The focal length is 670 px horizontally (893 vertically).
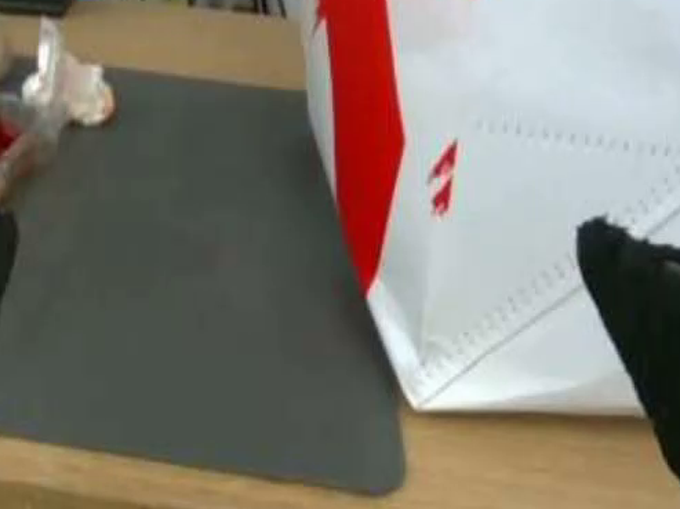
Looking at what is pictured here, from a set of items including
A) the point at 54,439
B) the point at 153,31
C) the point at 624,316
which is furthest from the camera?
the point at 153,31

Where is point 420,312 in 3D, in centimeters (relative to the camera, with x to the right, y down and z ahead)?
(3.3, 1.9, 29.6)

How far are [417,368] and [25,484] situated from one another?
16.7cm

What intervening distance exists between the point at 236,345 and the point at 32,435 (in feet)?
0.337

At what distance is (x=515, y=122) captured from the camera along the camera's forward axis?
271 mm

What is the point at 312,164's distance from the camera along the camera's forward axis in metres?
0.502

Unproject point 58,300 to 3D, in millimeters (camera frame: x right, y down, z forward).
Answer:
(-144, 18, 327)

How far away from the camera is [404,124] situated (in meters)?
0.283

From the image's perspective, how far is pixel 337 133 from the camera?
0.324m

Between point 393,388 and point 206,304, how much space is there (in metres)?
0.102

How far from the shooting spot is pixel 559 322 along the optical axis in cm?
29.6

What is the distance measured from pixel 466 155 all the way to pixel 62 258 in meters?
0.221

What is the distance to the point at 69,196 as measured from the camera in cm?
40.6

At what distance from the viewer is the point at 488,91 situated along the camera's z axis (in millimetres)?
268

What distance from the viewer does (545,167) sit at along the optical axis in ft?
0.905

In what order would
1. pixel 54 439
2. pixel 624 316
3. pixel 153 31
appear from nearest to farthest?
pixel 624 316, pixel 54 439, pixel 153 31

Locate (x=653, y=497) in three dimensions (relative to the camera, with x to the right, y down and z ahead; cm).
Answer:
(12.9, 7.6, 30.3)

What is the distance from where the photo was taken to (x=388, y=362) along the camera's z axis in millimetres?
336

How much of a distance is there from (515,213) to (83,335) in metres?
0.200

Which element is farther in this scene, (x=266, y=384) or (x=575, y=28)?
(x=266, y=384)

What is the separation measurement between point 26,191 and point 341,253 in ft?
0.661

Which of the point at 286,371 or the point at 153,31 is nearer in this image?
the point at 286,371

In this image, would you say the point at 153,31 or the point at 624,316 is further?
the point at 153,31
